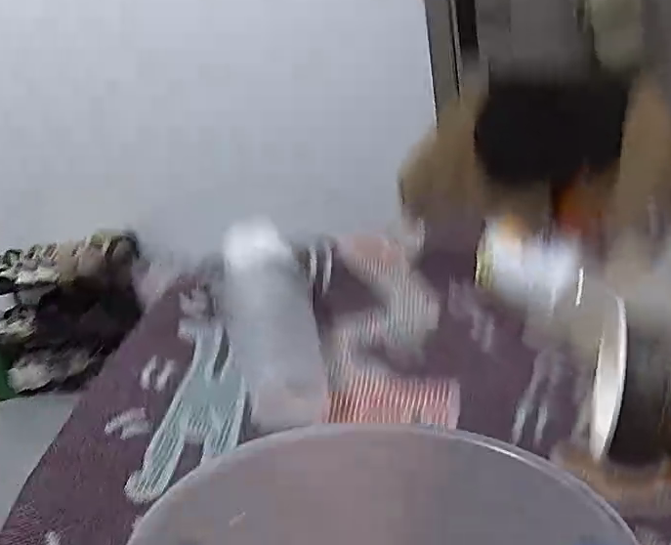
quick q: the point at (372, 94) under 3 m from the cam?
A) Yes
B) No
A
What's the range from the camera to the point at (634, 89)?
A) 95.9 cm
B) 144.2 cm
A
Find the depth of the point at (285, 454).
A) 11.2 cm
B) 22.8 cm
A
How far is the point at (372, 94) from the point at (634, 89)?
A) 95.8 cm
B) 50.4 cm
A
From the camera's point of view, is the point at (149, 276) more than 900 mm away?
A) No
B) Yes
B
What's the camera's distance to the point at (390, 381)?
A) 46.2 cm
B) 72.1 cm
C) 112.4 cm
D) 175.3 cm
A
